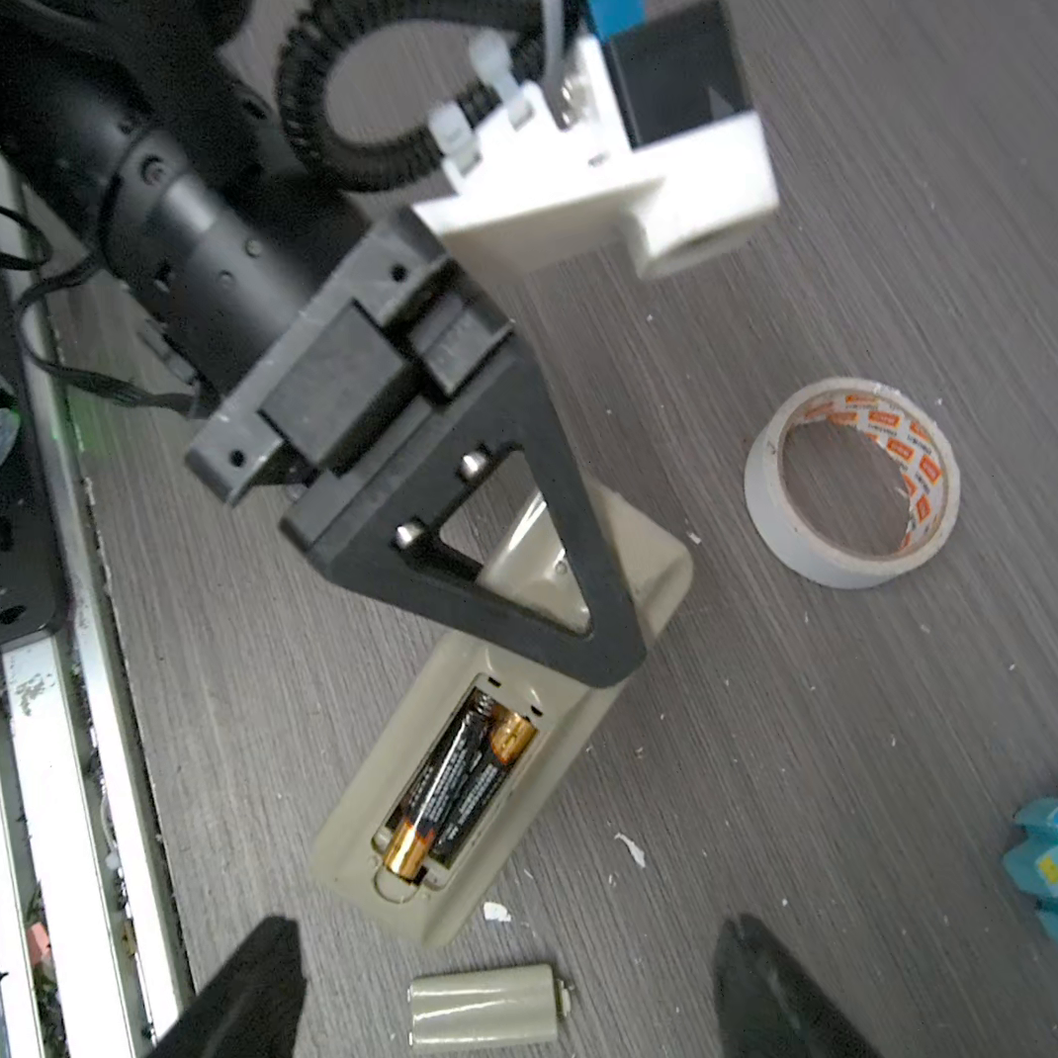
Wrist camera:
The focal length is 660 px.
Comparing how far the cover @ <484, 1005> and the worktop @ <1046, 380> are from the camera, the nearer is the cover.
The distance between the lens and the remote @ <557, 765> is 7 inches.
